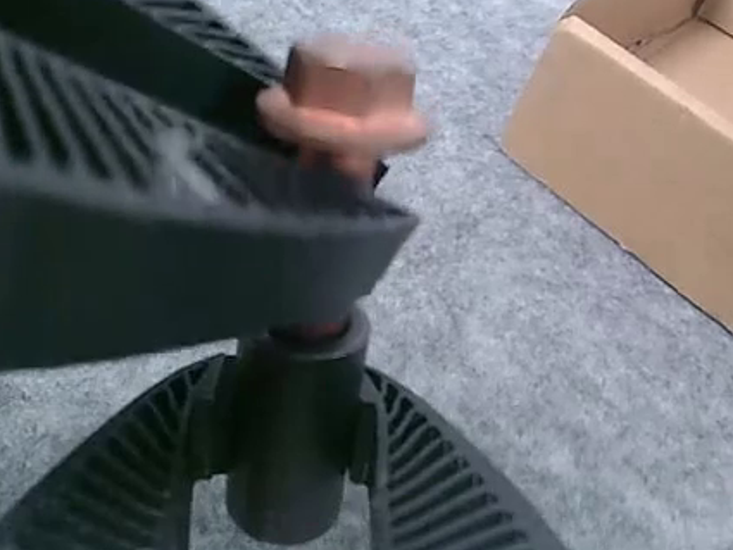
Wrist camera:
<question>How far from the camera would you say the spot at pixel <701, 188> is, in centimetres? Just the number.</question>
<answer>27.6</answer>
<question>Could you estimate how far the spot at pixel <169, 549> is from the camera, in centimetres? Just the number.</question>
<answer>8.9</answer>
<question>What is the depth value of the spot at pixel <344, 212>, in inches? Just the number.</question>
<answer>3.4</answer>
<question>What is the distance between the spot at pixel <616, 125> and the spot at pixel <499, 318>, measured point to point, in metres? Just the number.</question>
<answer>0.083</answer>
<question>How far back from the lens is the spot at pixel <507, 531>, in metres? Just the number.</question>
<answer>0.091</answer>
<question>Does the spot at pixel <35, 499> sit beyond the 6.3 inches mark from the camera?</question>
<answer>no</answer>
